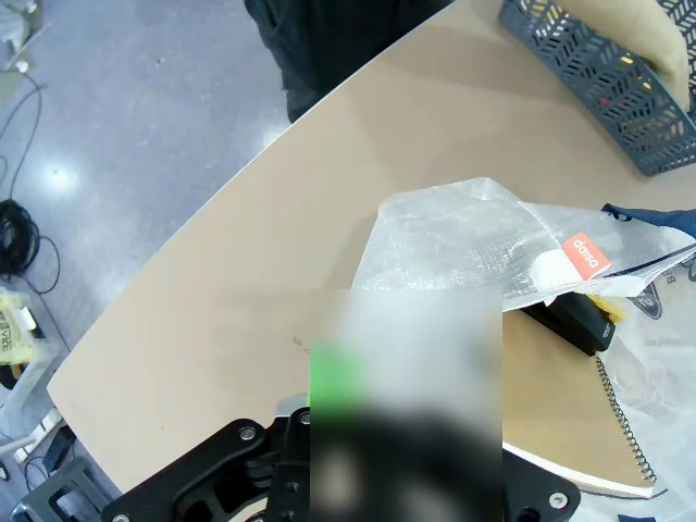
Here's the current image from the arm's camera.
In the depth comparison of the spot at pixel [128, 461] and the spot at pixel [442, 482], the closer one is the spot at pixel [442, 482].
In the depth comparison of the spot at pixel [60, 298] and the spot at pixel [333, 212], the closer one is the spot at pixel [333, 212].
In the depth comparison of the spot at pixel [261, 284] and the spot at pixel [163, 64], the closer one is the spot at pixel [261, 284].
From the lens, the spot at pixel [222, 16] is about 135.2 centimeters away.
